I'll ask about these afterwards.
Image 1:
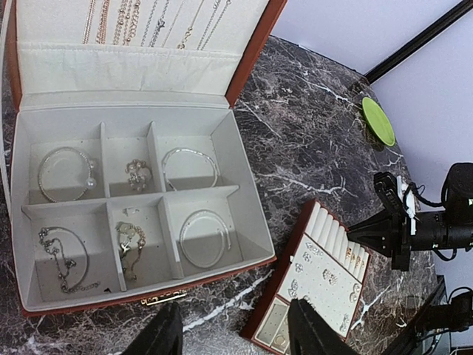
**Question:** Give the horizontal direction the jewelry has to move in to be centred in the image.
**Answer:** right

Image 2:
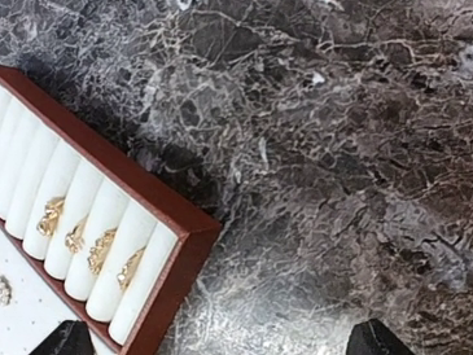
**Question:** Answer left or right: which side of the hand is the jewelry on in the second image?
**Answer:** left

